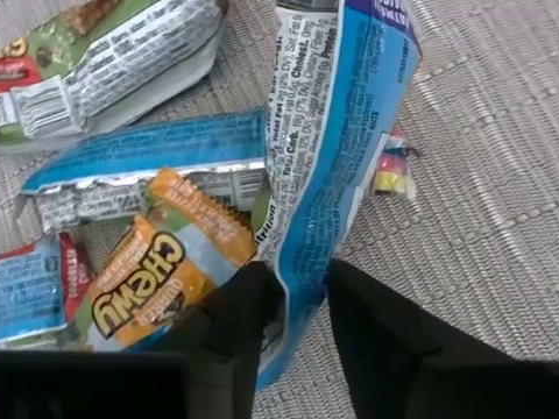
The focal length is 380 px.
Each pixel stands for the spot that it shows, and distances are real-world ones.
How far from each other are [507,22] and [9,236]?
0.685 feet

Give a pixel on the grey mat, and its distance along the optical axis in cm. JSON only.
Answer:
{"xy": [525, 175], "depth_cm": 13.2}

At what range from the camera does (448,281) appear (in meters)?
0.129

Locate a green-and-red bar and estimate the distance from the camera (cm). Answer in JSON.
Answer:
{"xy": [94, 64], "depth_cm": 13.0}

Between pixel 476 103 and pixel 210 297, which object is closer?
pixel 210 297

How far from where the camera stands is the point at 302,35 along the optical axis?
0.084 metres

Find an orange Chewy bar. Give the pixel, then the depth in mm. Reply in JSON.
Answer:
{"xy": [164, 274], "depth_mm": 112}

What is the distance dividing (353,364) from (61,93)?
136mm

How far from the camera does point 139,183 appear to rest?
0.401ft

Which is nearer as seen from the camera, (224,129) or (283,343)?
(283,343)

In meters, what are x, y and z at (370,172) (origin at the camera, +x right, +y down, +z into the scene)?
(0.022, -0.009, 0.095)

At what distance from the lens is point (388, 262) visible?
132 mm

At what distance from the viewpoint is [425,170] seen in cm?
13.5

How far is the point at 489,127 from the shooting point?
135 mm

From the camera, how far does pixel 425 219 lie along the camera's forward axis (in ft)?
0.435

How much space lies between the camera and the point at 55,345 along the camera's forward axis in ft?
0.421

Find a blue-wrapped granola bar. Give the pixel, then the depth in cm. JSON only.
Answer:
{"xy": [332, 139], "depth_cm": 8.7}

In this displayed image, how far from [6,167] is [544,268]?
0.208 meters

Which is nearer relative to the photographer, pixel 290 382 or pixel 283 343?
pixel 283 343

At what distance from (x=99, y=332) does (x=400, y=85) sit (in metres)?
0.106

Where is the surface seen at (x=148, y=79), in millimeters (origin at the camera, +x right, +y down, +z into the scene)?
(-48, -47, 134)
